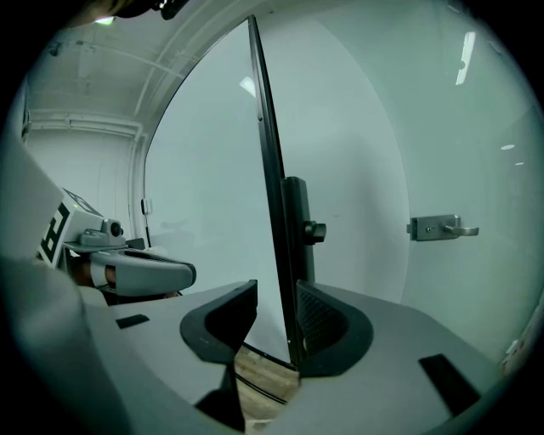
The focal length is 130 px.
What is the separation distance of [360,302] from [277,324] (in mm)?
163

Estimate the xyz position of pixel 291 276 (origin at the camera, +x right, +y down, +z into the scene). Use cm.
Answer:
(2.1, 6.7, 13.4)

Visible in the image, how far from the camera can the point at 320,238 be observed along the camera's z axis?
118mm

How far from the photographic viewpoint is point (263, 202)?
0.493 ft

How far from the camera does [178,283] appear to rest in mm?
97

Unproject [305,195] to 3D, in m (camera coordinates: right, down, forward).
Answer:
(0.033, -0.021, 0.128)

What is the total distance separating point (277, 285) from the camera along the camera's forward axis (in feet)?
0.497

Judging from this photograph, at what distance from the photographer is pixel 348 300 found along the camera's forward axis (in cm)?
6.1

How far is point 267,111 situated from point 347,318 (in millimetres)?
203

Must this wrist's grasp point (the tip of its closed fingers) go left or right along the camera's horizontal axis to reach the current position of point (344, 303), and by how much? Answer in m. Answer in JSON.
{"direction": "right", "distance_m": 0.046}

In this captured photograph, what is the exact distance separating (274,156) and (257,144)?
32 mm

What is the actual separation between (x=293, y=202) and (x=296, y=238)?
1.33 inches

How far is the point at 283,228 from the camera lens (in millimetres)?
135

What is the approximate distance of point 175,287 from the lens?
0.095 metres

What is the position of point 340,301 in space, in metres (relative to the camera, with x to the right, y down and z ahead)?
(0.039, 0.049, 0.061)

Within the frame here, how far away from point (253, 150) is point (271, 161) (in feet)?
0.114

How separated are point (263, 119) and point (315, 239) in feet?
0.498

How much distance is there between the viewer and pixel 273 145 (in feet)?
0.441

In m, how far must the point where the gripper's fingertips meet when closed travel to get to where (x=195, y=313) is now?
0.065

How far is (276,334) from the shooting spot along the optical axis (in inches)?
6.49
